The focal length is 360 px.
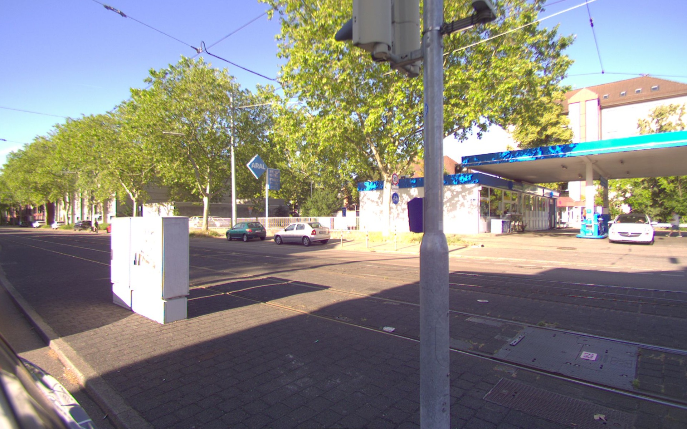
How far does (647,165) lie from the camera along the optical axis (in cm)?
2328

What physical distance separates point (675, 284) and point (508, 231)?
685 inches

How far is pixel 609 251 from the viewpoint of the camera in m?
14.6

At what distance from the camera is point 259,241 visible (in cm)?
2672

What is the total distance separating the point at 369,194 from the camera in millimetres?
28388

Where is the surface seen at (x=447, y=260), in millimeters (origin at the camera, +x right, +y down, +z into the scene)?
(4024, 1681, 13092)

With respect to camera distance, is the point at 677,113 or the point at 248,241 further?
the point at 677,113

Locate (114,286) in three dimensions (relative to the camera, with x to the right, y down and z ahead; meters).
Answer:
(-4.63, 1.48, 7.40)

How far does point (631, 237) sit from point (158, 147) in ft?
102

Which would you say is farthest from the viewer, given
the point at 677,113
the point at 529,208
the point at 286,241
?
the point at 677,113

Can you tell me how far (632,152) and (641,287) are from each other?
15.8 metres

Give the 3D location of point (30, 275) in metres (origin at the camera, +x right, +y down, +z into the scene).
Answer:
(-8.06, 1.58, 9.37)

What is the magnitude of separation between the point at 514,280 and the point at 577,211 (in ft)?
159

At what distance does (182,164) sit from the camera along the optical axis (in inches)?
1400

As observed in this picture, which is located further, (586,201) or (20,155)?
(20,155)

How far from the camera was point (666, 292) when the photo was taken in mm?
6237

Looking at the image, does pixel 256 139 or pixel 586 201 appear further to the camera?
pixel 586 201

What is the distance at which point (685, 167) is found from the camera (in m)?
24.5

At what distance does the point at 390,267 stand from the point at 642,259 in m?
9.16

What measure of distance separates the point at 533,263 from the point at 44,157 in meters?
78.8

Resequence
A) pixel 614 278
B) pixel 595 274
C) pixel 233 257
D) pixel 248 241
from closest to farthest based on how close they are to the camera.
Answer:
pixel 614 278 → pixel 595 274 → pixel 233 257 → pixel 248 241

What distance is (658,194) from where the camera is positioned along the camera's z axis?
4356 centimetres

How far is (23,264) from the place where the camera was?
11.9 metres
